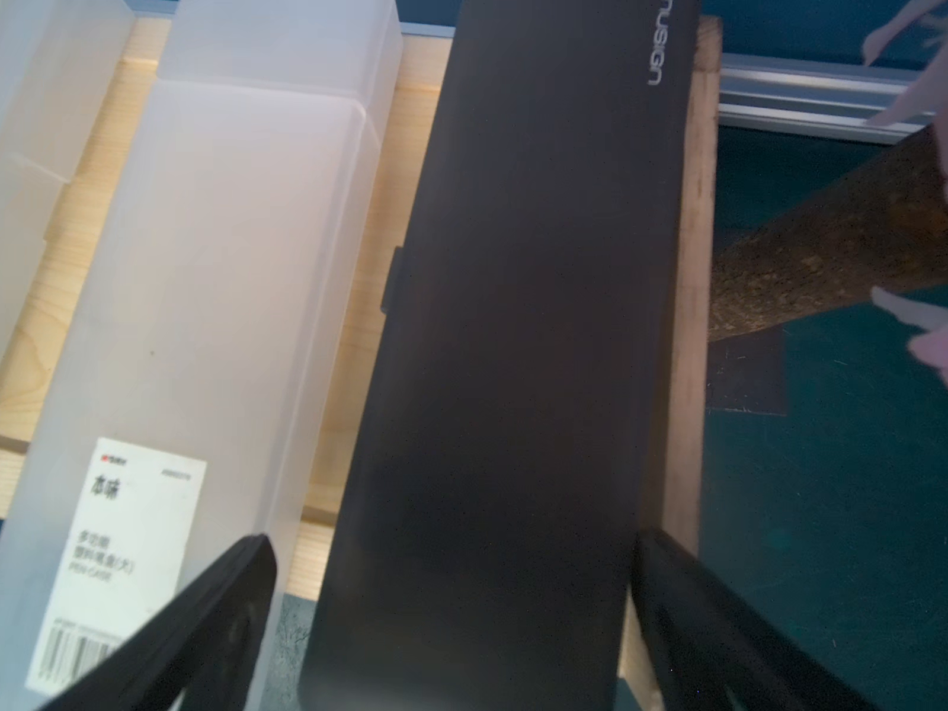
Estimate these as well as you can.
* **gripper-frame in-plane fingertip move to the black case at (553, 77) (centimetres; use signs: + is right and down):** 3, -10
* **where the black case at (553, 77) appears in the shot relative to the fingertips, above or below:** above
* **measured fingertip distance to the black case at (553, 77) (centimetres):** 13
